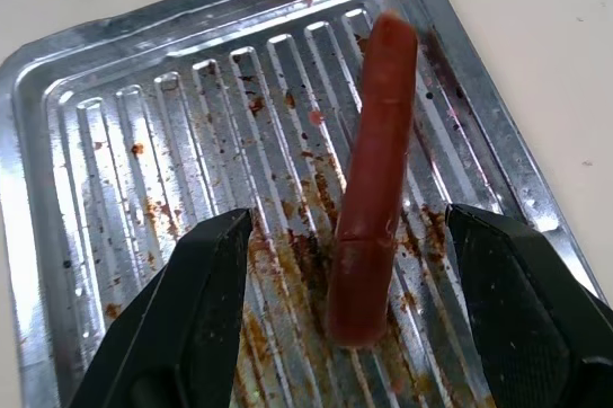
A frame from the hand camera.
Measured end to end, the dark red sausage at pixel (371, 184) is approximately 9.6cm.
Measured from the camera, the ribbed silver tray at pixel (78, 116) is 14.5cm away.
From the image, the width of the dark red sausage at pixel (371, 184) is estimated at 1.4cm.
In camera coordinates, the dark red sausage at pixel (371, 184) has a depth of 11.5cm.
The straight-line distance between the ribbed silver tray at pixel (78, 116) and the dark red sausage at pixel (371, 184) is 10.0cm.
